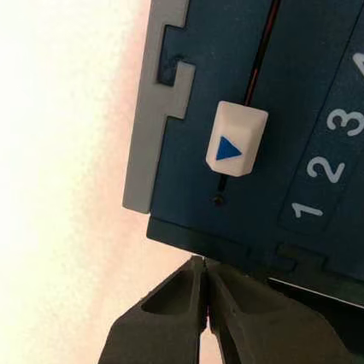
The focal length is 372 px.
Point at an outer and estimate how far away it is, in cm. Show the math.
Position in the image: (237, 137)
Edge pixels: (226, 175), (244, 106)
Span in pixels = √((244 - 226)² + (175 - 106)²) = 71 px
Real span ≈ 1.8 cm
Distance = focal length × real span / span in pixels = 372 × 1.8 / 71 = 9.4 cm
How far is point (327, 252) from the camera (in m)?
0.114
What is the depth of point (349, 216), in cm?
10.7
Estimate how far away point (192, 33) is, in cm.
9.6
